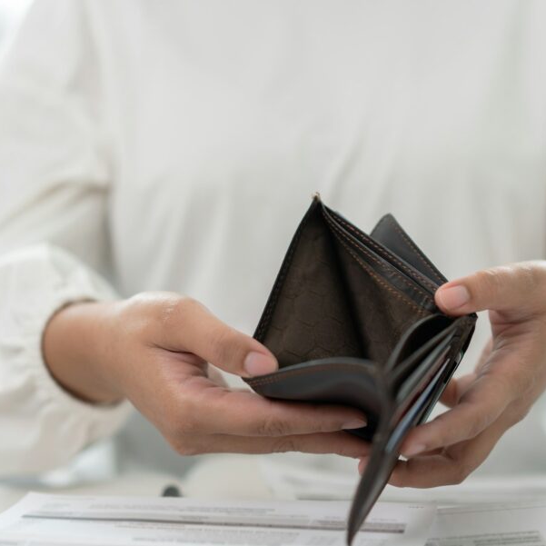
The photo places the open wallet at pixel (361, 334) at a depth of 59.9 centimetres.
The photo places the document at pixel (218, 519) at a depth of 59.4 centimetres.
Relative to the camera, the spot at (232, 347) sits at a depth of 57.0 centimetres.
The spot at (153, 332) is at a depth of 62.1 centimetres.
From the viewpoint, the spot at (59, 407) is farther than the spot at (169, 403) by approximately 13.9 centimetres.
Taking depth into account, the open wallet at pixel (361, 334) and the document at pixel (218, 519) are 10.9 centimetres apart.
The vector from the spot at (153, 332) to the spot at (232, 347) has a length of 6.6 centimetres.
